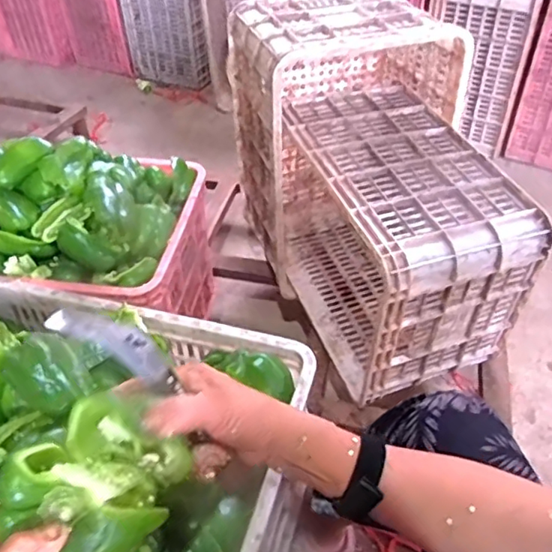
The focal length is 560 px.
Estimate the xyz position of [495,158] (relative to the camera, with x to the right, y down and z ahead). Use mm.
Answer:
(584, -312, 1489)

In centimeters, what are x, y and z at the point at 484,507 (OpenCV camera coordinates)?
(15.2, 16.9, 40.8)

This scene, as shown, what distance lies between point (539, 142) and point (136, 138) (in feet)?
3.934

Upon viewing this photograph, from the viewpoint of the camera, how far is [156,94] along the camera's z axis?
2044mm

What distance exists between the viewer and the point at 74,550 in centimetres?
35.1

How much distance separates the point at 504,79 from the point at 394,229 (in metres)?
0.806

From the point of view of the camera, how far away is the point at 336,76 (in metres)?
1.158

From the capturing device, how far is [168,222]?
2.998ft

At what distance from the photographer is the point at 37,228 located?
84.6 cm

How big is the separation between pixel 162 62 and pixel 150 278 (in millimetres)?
1374

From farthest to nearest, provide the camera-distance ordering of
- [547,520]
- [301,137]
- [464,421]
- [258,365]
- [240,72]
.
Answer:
1. [240,72]
2. [301,137]
3. [258,365]
4. [464,421]
5. [547,520]

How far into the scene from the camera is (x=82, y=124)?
1.775 m

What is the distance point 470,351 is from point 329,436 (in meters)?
0.598

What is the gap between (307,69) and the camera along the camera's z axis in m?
1.140

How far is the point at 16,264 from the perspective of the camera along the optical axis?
837 mm

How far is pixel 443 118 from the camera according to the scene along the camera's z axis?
3.267 ft

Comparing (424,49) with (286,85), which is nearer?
(424,49)

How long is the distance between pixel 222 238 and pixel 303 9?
1.964 ft

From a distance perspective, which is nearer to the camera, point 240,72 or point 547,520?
point 547,520

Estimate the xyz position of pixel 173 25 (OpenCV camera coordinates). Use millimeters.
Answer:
(-335, -821, 1856)

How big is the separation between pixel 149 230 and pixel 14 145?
24.1 centimetres

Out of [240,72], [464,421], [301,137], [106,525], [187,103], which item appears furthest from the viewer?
[187,103]

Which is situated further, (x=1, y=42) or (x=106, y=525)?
(x=1, y=42)
